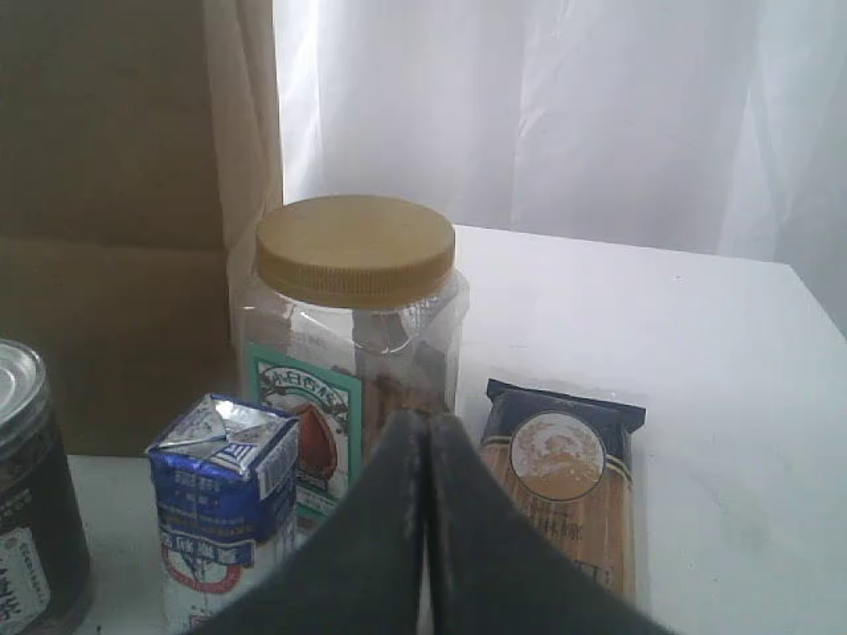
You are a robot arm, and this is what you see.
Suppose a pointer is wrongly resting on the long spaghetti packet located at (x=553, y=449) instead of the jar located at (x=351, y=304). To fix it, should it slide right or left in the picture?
left
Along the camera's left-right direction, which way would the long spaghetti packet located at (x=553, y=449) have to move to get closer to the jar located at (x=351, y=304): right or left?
left
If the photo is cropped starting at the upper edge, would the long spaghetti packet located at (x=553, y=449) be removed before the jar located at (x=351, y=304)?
no
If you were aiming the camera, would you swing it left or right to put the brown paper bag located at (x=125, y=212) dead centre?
left
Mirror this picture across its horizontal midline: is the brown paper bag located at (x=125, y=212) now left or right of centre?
left
